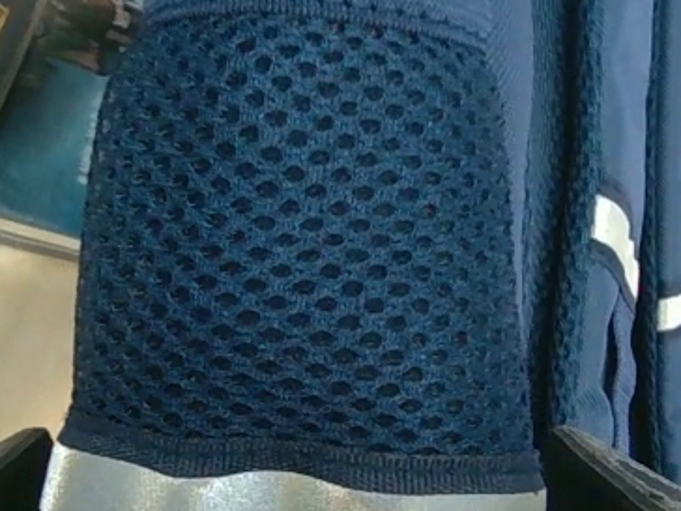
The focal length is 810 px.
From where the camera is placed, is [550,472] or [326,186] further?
[550,472]

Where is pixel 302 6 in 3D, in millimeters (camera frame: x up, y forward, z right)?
(36, 120, -6)

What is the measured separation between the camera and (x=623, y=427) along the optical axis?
272 mm

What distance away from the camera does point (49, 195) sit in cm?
25.2

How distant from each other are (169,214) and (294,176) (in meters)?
0.019

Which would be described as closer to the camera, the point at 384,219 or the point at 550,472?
the point at 384,219

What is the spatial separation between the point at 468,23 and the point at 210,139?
0.045 m

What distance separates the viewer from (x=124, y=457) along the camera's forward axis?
0.357ft

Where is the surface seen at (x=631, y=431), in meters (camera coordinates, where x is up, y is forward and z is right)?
(-0.062, 0.280, 0.102)

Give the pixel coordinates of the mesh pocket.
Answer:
(294, 229)

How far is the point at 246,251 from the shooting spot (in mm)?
113

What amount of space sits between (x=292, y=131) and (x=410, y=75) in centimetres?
2.0

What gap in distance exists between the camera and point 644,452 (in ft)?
0.935

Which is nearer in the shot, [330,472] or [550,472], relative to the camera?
[330,472]

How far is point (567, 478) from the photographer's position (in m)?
0.131

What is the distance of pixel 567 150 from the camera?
0.743 ft

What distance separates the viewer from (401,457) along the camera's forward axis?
0.365 ft

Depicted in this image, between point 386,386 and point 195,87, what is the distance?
0.052m
